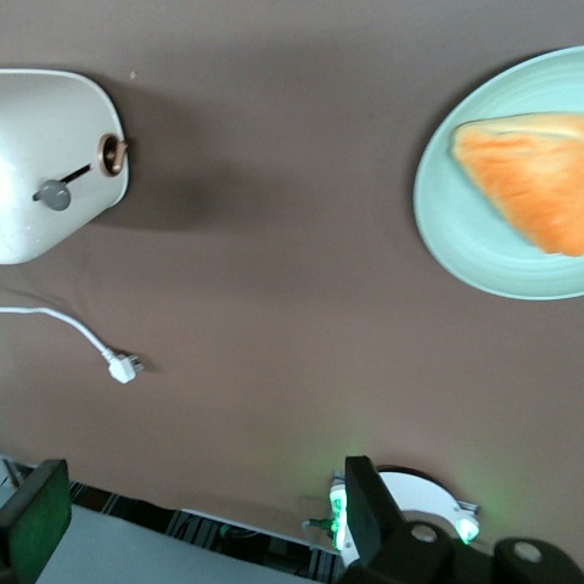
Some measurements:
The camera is 418 mm above the table.
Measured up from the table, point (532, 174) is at 43 mm.
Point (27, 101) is 98 mm above the table.
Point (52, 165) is 120 mm above the table.
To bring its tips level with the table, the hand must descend 327 mm.
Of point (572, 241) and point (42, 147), point (572, 241) is lower.
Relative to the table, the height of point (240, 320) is 0 mm.
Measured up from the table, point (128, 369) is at 24 mm.
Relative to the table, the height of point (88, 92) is 34 mm.
